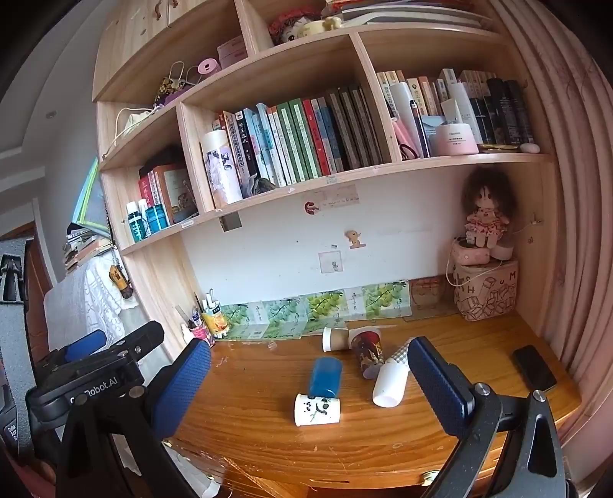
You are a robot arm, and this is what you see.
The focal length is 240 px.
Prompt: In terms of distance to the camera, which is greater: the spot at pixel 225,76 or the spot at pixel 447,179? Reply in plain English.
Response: Out of the spot at pixel 225,76 and the spot at pixel 447,179, the one further from the camera is the spot at pixel 447,179.

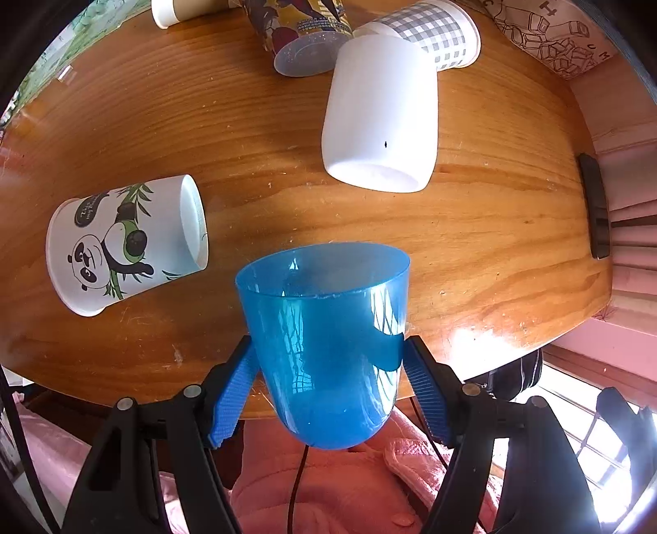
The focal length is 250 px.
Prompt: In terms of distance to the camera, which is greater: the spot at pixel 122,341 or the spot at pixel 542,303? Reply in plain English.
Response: Out of the spot at pixel 122,341 and the spot at pixel 542,303, the one further from the camera is the spot at pixel 542,303.

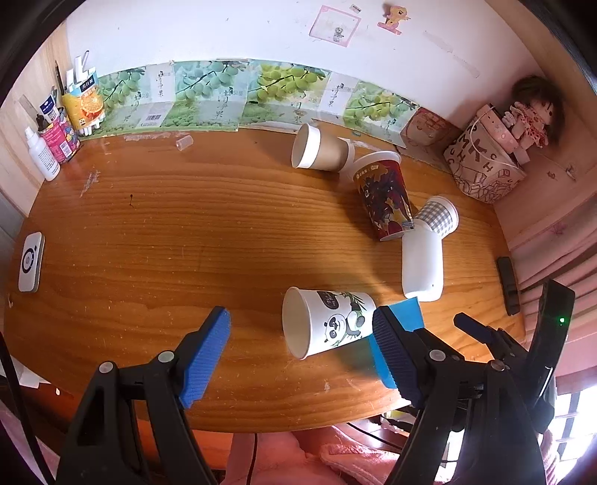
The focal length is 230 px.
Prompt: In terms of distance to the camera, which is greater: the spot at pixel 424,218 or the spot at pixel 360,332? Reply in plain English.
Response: Out of the spot at pixel 424,218 and the spot at pixel 360,332, the one further from the camera is the spot at pixel 424,218.

